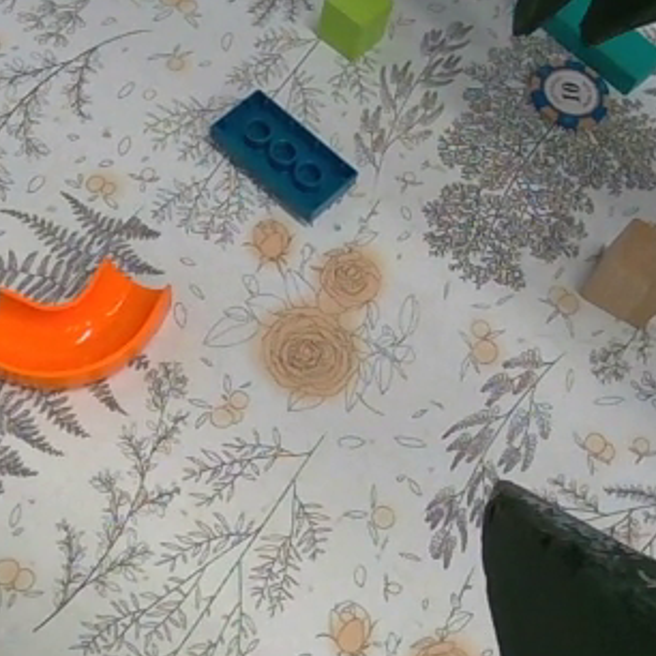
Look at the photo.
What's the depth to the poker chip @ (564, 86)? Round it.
~18 in
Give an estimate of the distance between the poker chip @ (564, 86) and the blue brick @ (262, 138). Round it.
~6 in
